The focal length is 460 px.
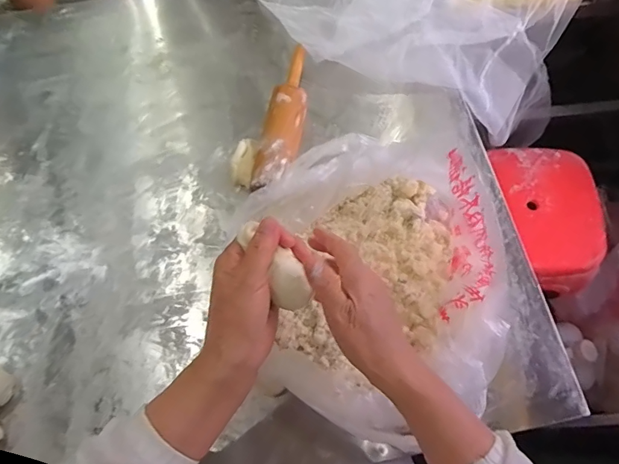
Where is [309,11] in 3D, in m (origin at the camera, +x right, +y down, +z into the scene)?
(0.001, -0.347, 0.721)

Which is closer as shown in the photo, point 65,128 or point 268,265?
point 268,265

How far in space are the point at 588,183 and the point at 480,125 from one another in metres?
0.33

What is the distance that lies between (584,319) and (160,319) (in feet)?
2.97

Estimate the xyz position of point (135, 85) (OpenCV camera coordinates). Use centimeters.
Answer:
(-28.5, -24.2, 76.7)

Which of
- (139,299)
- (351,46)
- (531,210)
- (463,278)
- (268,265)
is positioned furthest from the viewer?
(531,210)

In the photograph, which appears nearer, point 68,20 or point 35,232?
point 35,232

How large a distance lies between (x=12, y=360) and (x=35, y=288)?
0.295 feet

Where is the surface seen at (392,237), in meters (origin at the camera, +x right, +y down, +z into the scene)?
(0.105, 0.007, 0.569)

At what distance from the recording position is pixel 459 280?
51.1 cm

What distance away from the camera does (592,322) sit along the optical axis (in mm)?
984

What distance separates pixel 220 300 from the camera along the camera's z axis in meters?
0.39

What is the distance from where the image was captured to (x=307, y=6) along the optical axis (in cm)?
72.7

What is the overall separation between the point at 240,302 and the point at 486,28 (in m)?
0.62

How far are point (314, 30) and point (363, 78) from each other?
0.11 metres

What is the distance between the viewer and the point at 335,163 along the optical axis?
20.50 inches

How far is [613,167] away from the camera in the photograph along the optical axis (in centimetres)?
125.3

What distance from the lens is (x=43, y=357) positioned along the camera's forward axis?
57.1 cm

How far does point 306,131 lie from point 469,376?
395 millimetres

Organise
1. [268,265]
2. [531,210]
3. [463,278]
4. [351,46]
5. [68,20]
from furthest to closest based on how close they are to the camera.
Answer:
[531,210] → [68,20] → [351,46] → [463,278] → [268,265]

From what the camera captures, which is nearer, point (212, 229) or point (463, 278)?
point (463, 278)

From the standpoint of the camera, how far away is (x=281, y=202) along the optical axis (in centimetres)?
51.9

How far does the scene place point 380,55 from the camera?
0.70 meters
